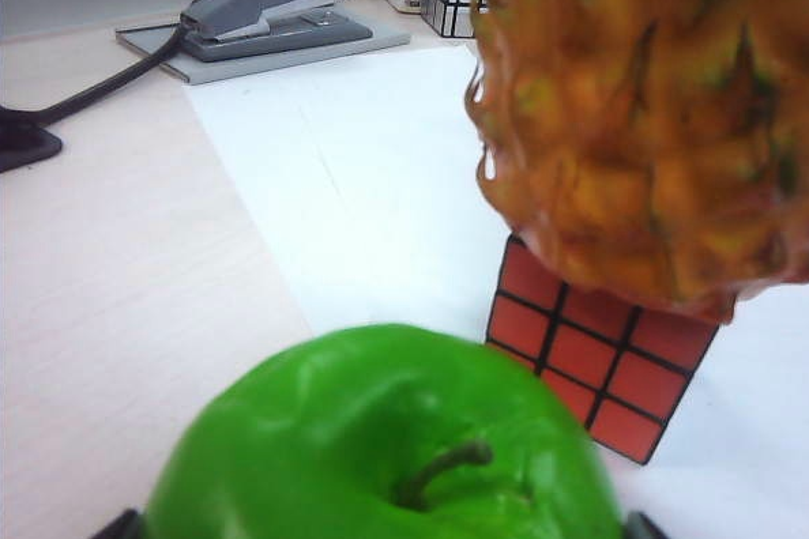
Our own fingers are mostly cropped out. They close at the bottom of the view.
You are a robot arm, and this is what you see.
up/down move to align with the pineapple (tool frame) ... Up by 5.3cm.
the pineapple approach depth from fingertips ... 4.4cm.
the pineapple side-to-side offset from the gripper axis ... Right by 4.7cm.
